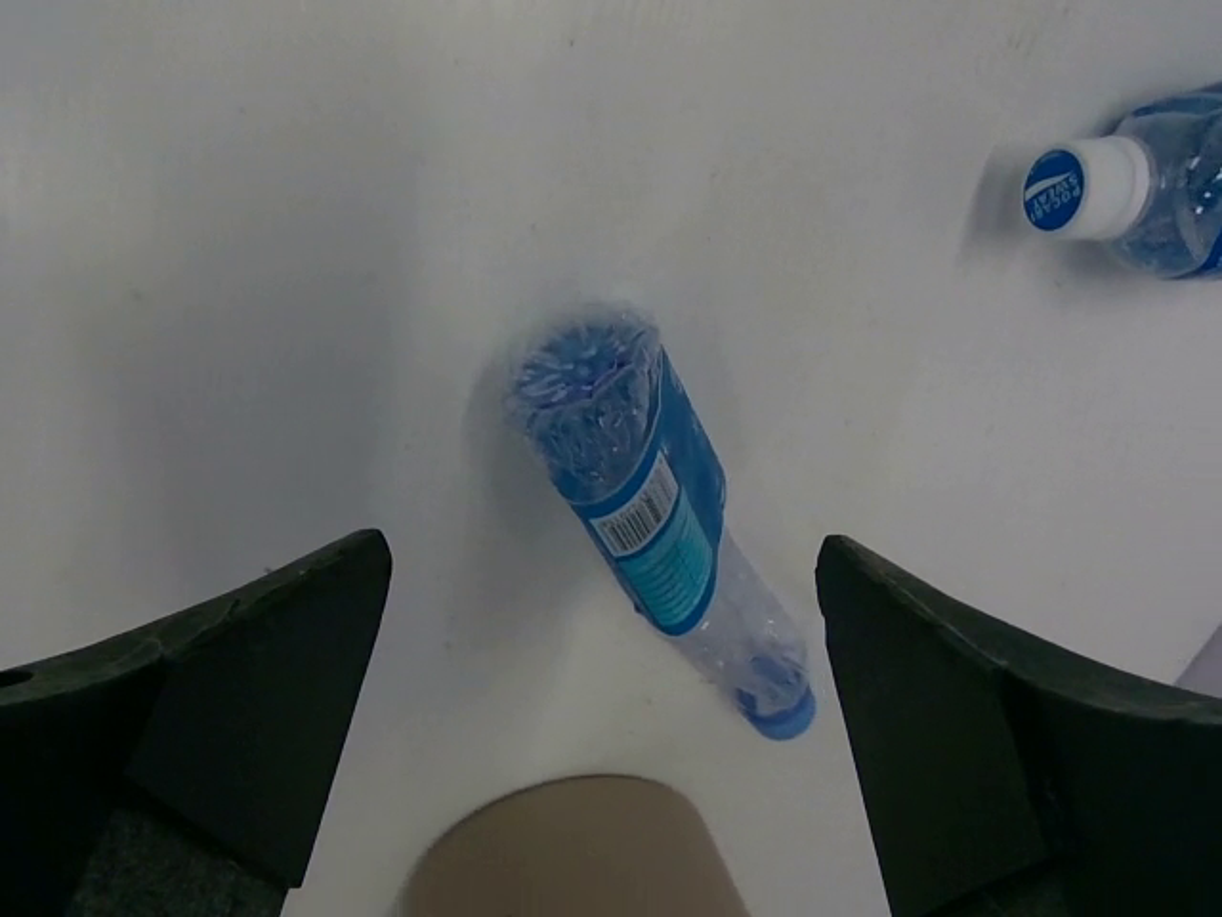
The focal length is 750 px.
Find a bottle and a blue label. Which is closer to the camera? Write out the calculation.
Bottle: at (596, 400), depth ≈ 20.1 cm
Blue label: at (1054, 186), depth ≈ 23.3 cm
Comparison: 20.1 < 23.3
Closer: bottle
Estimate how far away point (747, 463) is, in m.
0.293
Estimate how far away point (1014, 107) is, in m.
0.252
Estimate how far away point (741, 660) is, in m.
0.345
